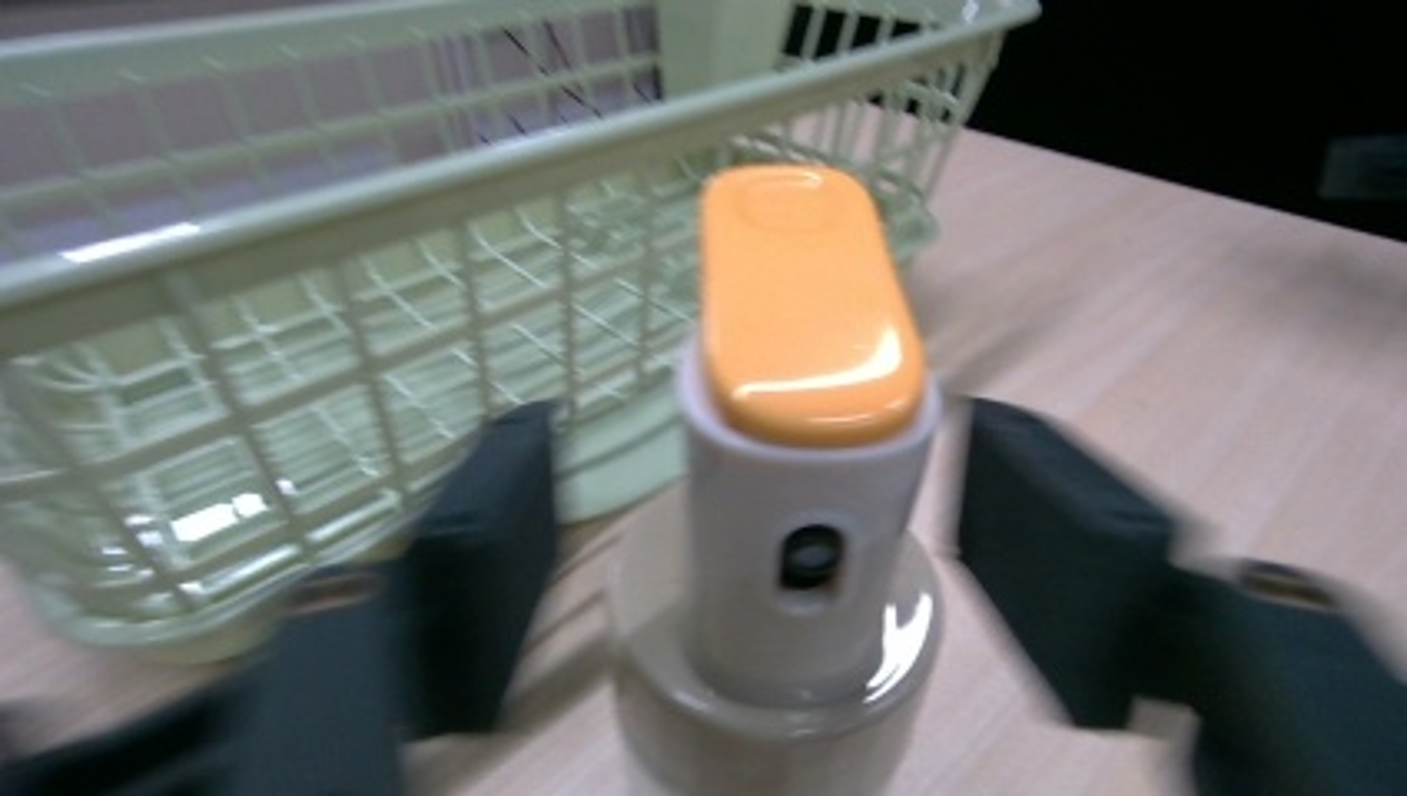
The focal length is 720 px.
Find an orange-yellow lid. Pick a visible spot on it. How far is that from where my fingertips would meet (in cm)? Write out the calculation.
Where the fingertips would meet: at (764, 446), depth ~ 11.4 cm
Orange-yellow lid: at (814, 349), depth ~ 8.5 cm
Ahead = object depth - fingertip depth = 8.5 - 11.4 = -2.9 cm
Right of the fingertips ~ 0.3 cm
Down from the fingertips ~ -1.3 cm
Straight-line distance = sqrt(ahead**2 + right**2 + down**2) = sqrt((-2.9)**2 + 0.3**2 + (-1.3)**2) = 3.2 cm
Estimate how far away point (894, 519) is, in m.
0.090
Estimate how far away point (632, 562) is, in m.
0.133
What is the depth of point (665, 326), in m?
0.341
